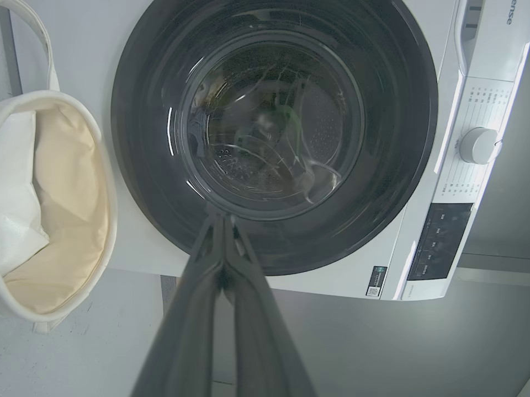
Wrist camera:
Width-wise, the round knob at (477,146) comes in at 5.8 cm.
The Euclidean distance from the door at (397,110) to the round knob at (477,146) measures 13.9 cm.
